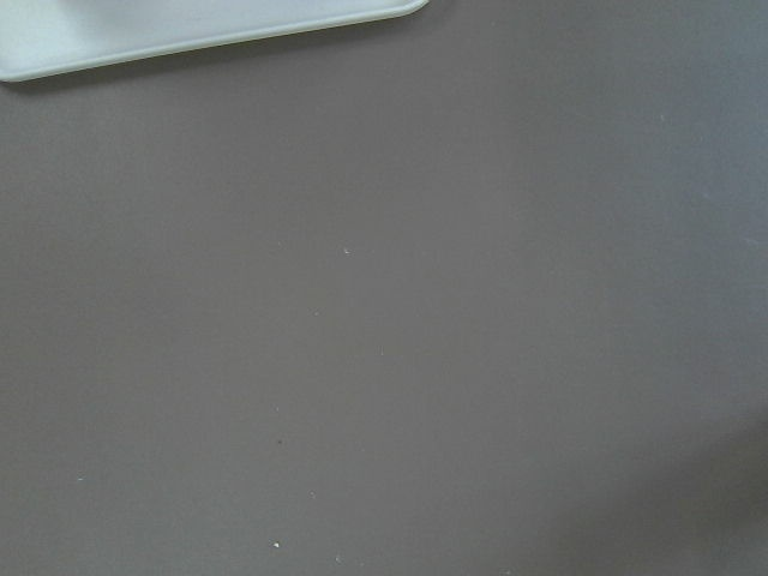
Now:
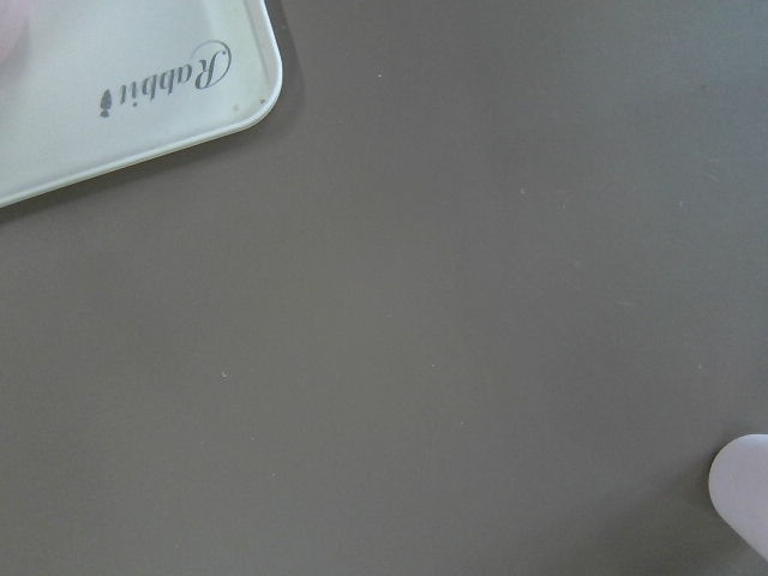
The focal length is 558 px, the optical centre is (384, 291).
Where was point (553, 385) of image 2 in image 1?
[668, 307]
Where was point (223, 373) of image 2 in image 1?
[346, 250]
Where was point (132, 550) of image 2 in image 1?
[233, 407]
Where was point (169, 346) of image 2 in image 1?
[297, 216]
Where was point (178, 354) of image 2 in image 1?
[304, 225]
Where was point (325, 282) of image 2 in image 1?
[458, 176]
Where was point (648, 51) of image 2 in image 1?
out of view
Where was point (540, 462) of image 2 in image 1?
[644, 379]
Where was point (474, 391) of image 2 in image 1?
[589, 302]
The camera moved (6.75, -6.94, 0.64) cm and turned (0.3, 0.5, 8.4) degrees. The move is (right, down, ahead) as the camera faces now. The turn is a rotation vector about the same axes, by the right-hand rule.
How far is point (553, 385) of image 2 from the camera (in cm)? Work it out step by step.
In image 1: (668, 307)
Lens distortion: small
Corrected for the turn = (668, 307) rotated by (-0.3, -0.5, -8.4) degrees = (661, 269)
Shift in y = 269 - 385 = -116 px
Pixels from centre = 269 - 291 = -22 px
Depth = (focal length × move down - pixels from centre × move ahead) / shift = (558 × (-6.94) - (-22) × 0.64) / (-116) = (-3872.52 - (-14.08)) / (-116) = -3858.44 / (-116) = 33.3 cm
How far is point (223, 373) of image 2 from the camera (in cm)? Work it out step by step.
In image 1: (346, 250)
Lens distortion: small
Corrected for the turn = (346, 250) rotated by (-0.3, -0.5, -8.4) degrees = (336, 259)
Shift in y = 259 - 373 = -114 px
Pixels from centre = 259 - 291 = -32 px
Depth = (focal length × move down - pixels from centre × move ahead) / shift = (558 × (-6.94) - (-32) × 0.64) / (-114) = (-3872.52 - (-20.48)) / (-114) = -3852.04 / (-114) = 33.8 cm
